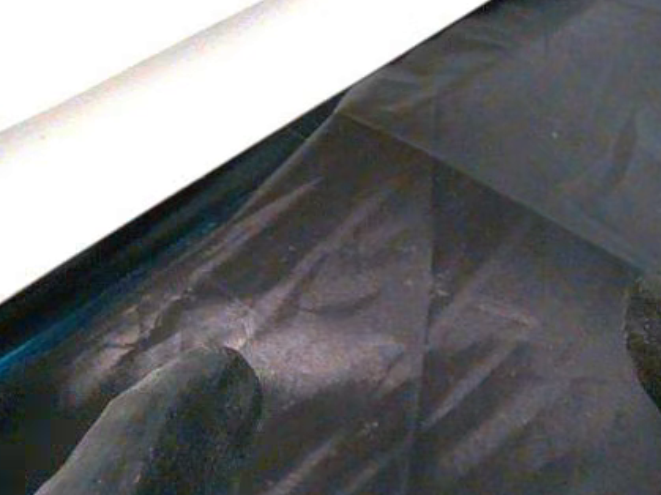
**Can you tell me whether the spot at (638,371) or the spot at (48,491) is closer to the camera?
(A) the spot at (48,491)
(B) the spot at (638,371)**
A

**More than 20cm between the camera and the spot at (123,410)?
(A) No
(B) Yes**
A

**How far from the camera would you say the spot at (8,308) is?
(A) 39.9cm
(B) 24.7cm**
B

**which is deeper the spot at (67,262) or the spot at (169,457)
(A) the spot at (67,262)
(B) the spot at (169,457)**
A

**Depth of the spot at (169,462) from the viewer?
(A) 4.7cm
(B) 3.2cm
(C) 7.0cm**
C

**How far from the spot at (123,410) is the spot at (67,262)?
(A) 7.1cm
(B) 19.8cm
(C) 11.9cm
(D) 4.3cm**
B

